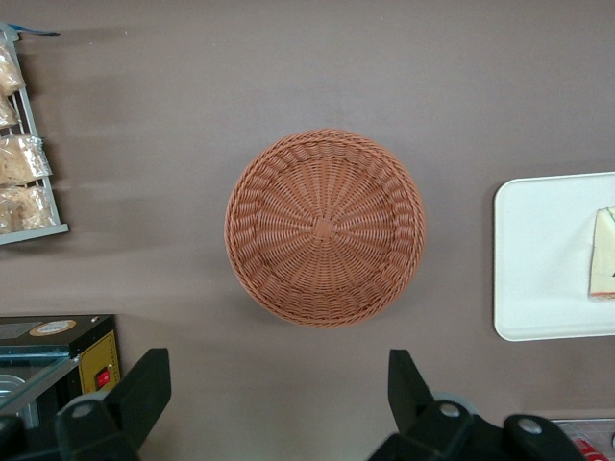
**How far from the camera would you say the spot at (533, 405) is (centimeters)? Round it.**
63 centimeters

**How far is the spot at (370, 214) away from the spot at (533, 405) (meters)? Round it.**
0.44 meters

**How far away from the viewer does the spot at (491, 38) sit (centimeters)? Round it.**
55 centimeters

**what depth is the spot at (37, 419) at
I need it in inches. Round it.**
20 inches

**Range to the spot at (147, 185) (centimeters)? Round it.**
60 centimeters

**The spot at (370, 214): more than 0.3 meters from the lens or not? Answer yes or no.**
Yes

